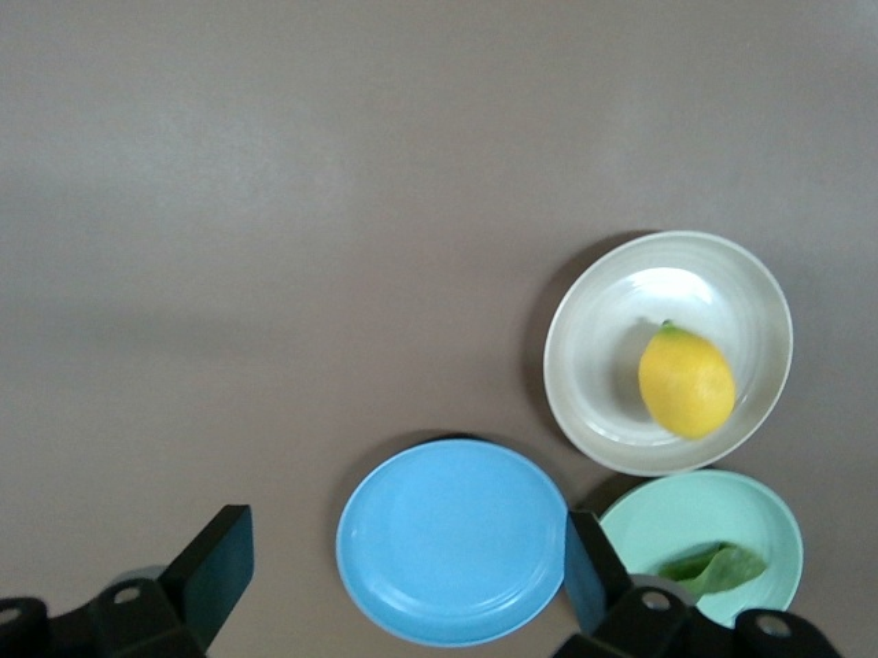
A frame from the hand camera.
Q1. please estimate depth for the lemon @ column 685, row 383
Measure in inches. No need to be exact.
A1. Roughly 15 inches

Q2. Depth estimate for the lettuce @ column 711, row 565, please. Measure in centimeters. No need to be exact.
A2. Roughly 46 centimeters

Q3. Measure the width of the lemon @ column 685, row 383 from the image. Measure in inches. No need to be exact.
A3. Roughly 3 inches

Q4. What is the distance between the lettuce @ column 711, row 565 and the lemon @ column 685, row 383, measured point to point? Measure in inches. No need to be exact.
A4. Roughly 8 inches

